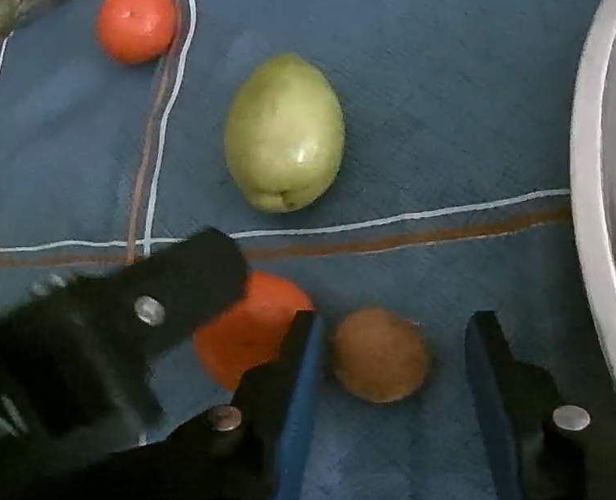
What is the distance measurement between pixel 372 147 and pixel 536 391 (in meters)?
0.095

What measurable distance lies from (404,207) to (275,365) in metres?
0.067

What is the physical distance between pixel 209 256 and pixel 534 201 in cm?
8.9

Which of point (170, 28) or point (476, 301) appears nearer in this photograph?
point (476, 301)

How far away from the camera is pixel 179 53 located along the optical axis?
208 mm

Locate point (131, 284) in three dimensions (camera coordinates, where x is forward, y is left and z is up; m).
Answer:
(0.086, 0.032, -0.007)

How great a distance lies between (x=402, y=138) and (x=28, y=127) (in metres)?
0.220

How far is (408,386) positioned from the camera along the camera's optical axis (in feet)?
0.391

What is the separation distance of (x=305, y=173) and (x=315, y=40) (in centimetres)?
6.9

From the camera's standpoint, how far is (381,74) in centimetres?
16.0

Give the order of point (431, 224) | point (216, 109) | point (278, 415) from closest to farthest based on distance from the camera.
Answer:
point (278, 415) < point (431, 224) < point (216, 109)

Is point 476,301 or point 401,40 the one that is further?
point 401,40

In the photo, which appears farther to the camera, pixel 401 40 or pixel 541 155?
pixel 401 40

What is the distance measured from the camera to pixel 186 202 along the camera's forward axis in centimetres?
18.1

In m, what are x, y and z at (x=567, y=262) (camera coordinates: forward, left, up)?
(0.121, -0.070, -0.005)

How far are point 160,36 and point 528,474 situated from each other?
0.215 meters

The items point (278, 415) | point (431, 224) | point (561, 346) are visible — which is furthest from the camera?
point (431, 224)

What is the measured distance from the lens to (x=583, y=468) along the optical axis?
0.063 m

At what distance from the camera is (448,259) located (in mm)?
136

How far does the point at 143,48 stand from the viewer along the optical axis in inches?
8.01

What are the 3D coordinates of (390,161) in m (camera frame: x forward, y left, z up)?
(0.151, -0.025, 0.027)

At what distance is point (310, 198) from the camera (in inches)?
5.74

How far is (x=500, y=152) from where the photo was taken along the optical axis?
13.6cm
